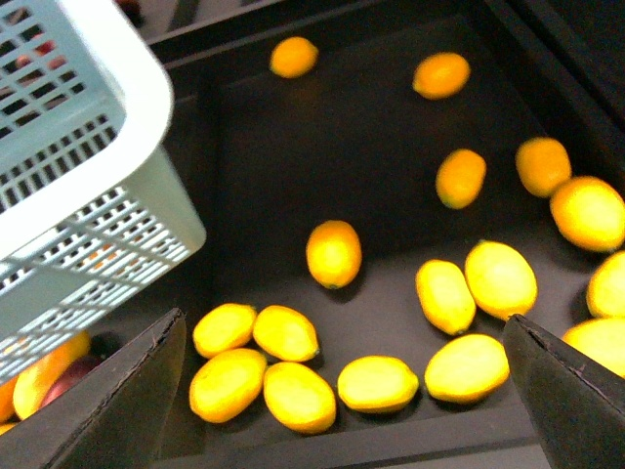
forward gap from the jaw tips along the tool axis to the lemon at column 470, row 366: 151 millimetres
remaining gripper advance to the basket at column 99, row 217: 94 millimetres
jaw tips to the small yellow fruit at column 587, row 207 forward along the approach axis: 267 millimetres
vertical error from the tool axis to the lemon at column 470, row 366, wrist view: down by 184 millimetres
the lemon at column 470, row 366 side-to-side offset relative to the gripper: right by 123 millimetres
the small yellow fruit at column 587, row 207 left/right from fingers: right by 260 millimetres
required lateral move for the basket: left
